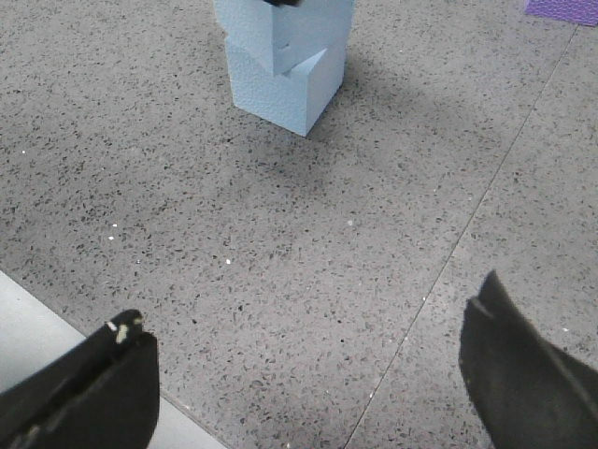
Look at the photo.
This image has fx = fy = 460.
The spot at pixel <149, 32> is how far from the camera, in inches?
Roughly 14.5in.
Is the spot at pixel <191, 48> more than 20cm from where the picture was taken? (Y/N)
Y.
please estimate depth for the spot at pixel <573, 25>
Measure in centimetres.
Around 37.6cm.
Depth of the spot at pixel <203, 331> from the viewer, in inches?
It's roughly 9.8in from the lens.
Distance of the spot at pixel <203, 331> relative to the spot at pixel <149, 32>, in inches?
approx 9.8in
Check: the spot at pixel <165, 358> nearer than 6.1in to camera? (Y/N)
N.
